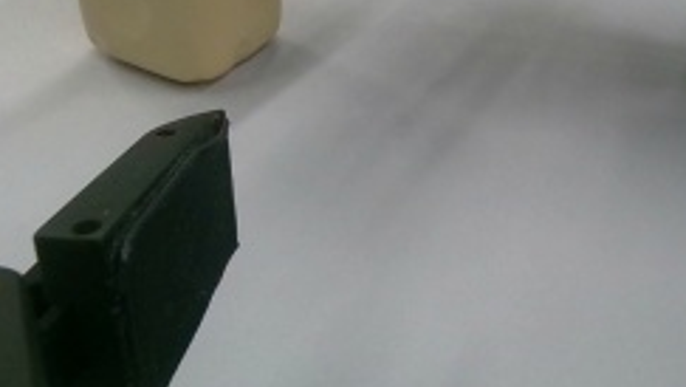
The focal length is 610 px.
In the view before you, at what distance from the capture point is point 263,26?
13.10 inches

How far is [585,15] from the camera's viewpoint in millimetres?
406

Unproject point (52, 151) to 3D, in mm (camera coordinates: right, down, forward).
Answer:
(-127, -19, 282)

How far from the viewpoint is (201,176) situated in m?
0.090

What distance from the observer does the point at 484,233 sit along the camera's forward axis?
0.259 metres

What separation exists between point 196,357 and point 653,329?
166 millimetres

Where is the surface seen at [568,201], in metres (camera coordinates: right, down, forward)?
(0.104, 0.004, 0.274)

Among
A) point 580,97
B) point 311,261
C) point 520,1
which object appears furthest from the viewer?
point 520,1

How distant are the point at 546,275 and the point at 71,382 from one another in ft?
0.665

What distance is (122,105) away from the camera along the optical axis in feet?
1.010

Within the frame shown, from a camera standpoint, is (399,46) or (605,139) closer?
(605,139)

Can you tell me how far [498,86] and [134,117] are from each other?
19.2 centimetres

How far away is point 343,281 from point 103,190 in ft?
0.542

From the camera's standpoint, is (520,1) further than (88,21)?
Yes

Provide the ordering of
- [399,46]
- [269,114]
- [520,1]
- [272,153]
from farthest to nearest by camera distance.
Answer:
[520,1] > [399,46] > [269,114] > [272,153]

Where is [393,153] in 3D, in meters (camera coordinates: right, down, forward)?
(0.025, -0.019, 0.293)

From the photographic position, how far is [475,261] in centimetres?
24.8

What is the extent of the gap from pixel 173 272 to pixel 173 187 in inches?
0.43

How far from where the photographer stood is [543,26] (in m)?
0.392

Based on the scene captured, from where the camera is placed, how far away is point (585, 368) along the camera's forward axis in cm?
21.4

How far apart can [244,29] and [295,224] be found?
118mm

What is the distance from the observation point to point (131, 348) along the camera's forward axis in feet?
0.242

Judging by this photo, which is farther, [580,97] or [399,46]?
[399,46]
